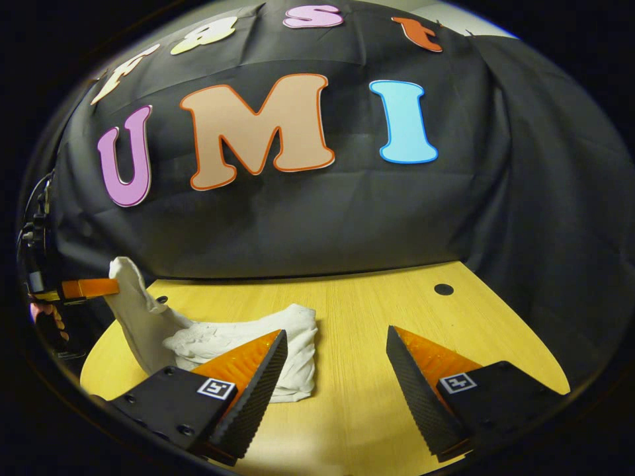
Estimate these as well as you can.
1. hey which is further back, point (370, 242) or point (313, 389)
Point (370, 242)
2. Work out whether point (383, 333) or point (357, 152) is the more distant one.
Point (357, 152)
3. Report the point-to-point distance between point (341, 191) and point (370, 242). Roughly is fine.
18 centimetres
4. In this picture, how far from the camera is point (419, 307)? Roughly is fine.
45 centimetres
